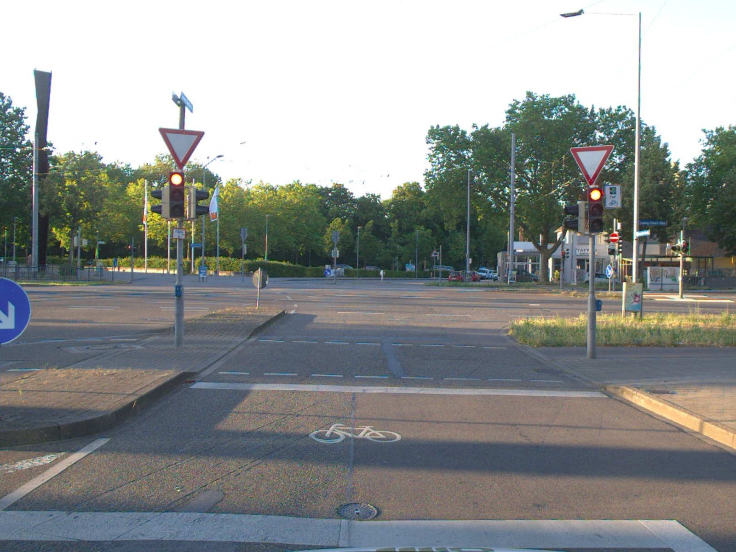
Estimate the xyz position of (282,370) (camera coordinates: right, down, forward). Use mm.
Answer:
(-1345, 1407, 11706)

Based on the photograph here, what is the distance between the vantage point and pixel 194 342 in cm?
1495

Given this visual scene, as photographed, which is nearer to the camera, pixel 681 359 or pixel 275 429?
pixel 275 429

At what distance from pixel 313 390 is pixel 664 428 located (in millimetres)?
4362

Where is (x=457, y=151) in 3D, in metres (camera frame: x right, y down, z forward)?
(7.99, -10.64, 66.42)

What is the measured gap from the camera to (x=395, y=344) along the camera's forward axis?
15899 millimetres

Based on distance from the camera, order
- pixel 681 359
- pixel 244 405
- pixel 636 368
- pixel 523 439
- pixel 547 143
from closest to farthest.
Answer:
pixel 523 439 < pixel 244 405 < pixel 636 368 < pixel 681 359 < pixel 547 143

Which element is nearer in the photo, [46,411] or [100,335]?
[46,411]

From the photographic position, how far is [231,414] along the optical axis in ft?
26.7

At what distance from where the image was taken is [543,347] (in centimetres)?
1593

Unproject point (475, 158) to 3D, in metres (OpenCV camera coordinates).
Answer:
(9.31, -9.66, 63.86)

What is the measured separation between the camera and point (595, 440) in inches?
281

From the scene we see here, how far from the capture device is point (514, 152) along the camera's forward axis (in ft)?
196

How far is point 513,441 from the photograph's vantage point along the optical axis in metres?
7.09

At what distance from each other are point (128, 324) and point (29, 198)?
46564mm

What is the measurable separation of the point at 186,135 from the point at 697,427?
33.2 feet

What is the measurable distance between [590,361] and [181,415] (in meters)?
8.26

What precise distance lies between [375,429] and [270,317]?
1325 cm

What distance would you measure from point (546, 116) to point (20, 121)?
49.1m

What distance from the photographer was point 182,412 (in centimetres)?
827

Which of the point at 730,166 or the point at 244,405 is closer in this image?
the point at 244,405

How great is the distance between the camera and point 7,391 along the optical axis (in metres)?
8.71

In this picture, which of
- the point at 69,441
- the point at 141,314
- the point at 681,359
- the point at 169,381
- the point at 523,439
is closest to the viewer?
the point at 69,441
